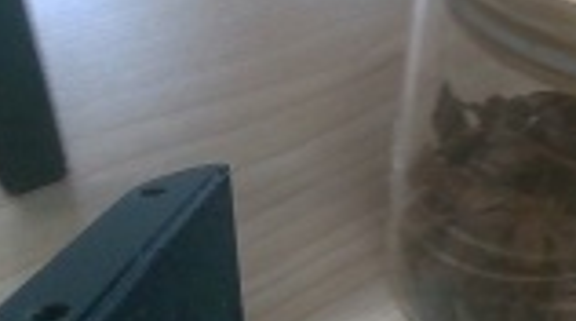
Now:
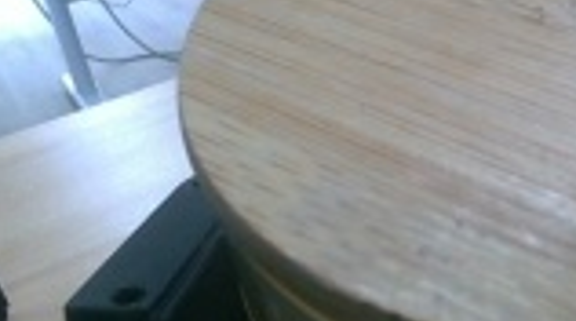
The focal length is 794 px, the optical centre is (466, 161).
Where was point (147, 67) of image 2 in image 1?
out of view
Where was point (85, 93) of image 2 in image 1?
out of view
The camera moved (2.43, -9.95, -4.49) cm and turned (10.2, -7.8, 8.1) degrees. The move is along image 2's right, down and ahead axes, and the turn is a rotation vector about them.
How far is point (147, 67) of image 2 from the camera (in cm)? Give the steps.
In image 1: out of view, so can't triangulate
Depth ≈ 204.3 cm
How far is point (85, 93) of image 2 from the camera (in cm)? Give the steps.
In image 1: out of view, so can't triangulate
Depth ≈ 185.5 cm
